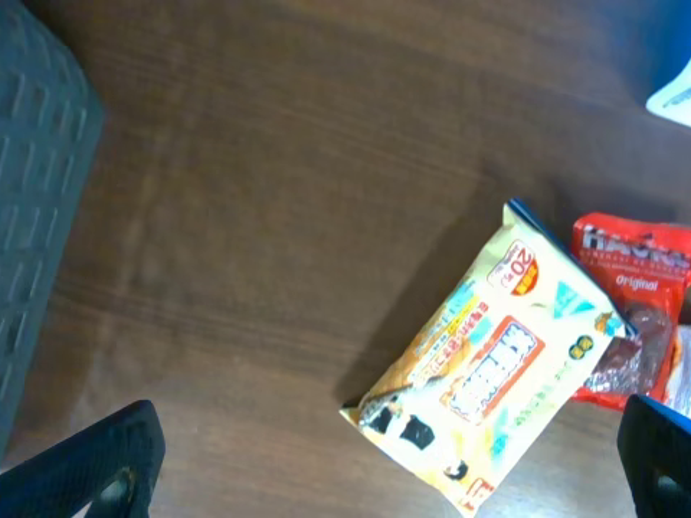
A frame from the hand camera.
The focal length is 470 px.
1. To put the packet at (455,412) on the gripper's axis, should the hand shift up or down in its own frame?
down
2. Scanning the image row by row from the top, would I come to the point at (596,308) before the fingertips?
yes
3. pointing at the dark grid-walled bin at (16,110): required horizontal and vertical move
left: 19.4 centimetres and up: 3.7 centimetres
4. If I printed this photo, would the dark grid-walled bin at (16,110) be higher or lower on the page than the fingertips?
higher
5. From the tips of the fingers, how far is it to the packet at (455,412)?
around 26.7 centimetres
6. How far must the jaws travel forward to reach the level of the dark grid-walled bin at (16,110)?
around 17.6 centimetres
